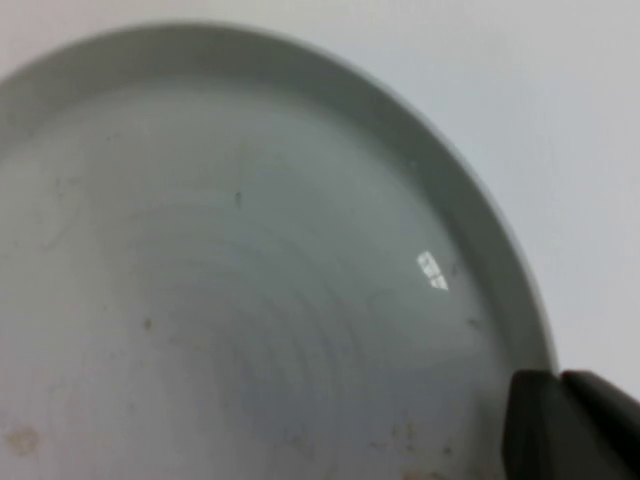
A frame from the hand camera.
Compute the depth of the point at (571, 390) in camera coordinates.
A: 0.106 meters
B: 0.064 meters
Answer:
A
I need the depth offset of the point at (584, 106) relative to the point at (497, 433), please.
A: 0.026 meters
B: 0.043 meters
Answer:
B
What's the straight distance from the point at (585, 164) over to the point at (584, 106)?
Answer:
0.017 meters
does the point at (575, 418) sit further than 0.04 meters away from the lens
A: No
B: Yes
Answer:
B
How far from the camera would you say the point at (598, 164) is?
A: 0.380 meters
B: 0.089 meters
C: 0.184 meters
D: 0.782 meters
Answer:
C
